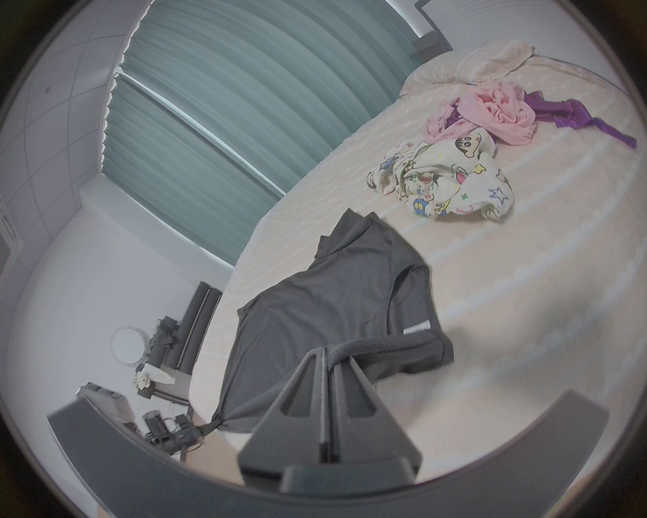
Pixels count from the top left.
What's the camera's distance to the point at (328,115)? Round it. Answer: In this image, the depth of the point at (328,115) is roughly 1.16 m.
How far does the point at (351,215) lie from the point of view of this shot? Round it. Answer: Measured from the camera, the point at (351,215) is 0.39 m away.
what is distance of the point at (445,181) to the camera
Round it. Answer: The point at (445,181) appears at a camera distance of 0.22 m.
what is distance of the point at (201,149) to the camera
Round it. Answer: From the viewpoint of this photo, the point at (201,149) is 1.34 m away.
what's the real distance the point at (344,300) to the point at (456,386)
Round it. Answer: The point at (456,386) lies at a distance from the point at (344,300) of about 0.20 m.
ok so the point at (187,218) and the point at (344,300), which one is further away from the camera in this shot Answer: For the point at (187,218) versus the point at (344,300), the deeper object is the point at (187,218).
